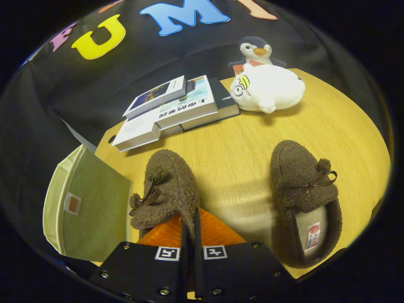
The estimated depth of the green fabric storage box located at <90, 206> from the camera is 17 centimeters.
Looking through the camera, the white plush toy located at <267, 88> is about 25 centimeters away.
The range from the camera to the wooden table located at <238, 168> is 25 centimeters.
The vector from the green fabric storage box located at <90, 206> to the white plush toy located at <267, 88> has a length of 45 centimeters.
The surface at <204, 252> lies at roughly 6 centimeters from the camera.
